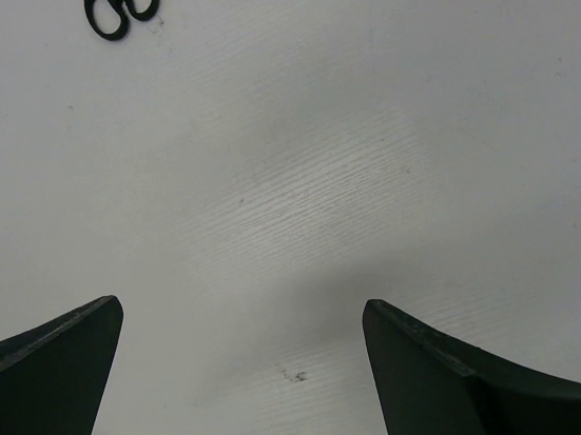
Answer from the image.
finger-to-scissors @ x=119, y=36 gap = 0.258 meters
